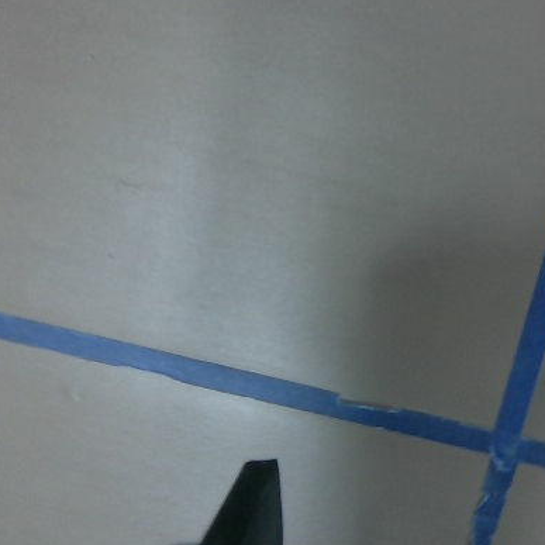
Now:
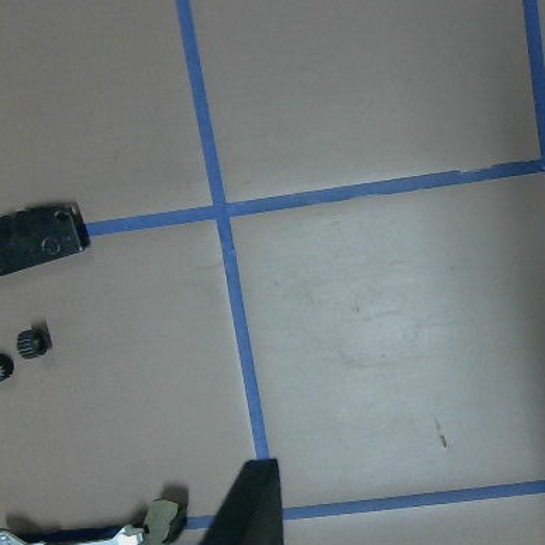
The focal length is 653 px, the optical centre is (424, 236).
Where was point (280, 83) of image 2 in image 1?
[46, 99]
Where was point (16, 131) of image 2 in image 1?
out of view
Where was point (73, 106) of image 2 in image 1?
out of view
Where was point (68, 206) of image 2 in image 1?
out of view
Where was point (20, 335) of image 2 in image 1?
out of view
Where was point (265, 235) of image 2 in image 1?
out of view
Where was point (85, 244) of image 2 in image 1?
out of view
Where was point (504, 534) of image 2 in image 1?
out of view
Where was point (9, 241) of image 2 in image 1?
out of view
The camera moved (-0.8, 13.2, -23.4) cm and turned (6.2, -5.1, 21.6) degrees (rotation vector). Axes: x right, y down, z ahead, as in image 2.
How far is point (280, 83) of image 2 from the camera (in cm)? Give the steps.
In image 1: (46, 99)
Lens distortion: small
Without the rotation = (46, 99) rotated by (-6.2, 5.1, -21.6) degrees = (111, 304)
Shift in y = 304 - 83 = 221 px
Pixels from centre = 304 - 236 = 68 px
Depth = (focal length * move down - pixels from centre * move ahead) / shift = (653 * 13.2 - 68 * (-23.4)) / 221 = (8619.6 - (-1591.2)) / 221 = 10210.8 / 221 = 46.2 cm
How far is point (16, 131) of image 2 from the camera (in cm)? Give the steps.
In image 1: out of view, so can't triangulate
Depth by eye ≈ 47.8 cm
